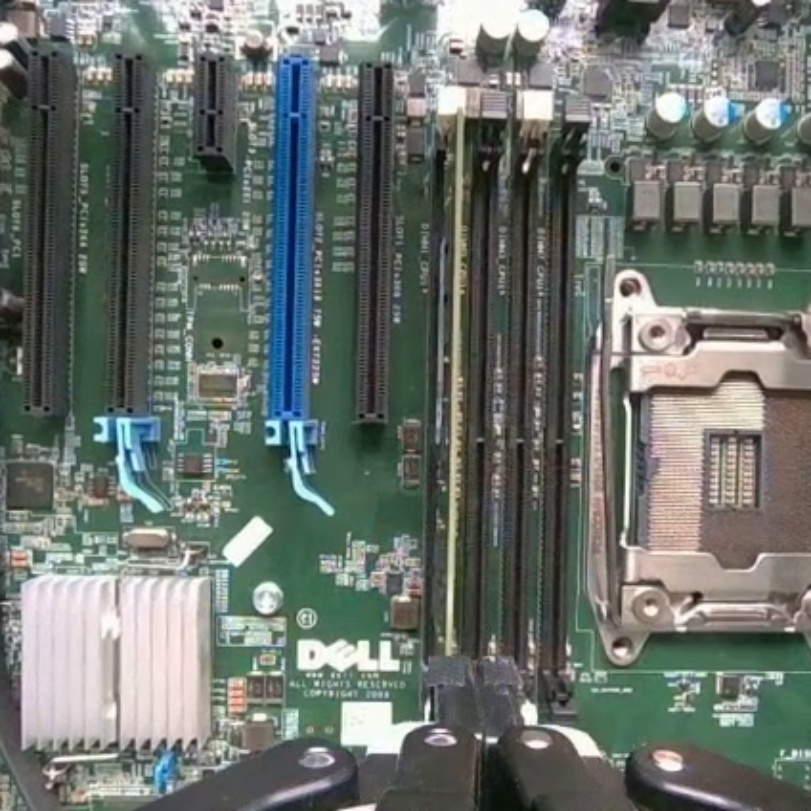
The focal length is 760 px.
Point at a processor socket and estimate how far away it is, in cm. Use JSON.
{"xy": [729, 416], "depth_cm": 19.7}
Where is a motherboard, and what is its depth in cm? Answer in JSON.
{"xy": [417, 329], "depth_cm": 19.7}
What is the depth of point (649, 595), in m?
0.193
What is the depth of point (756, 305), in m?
0.201
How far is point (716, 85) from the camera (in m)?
0.200
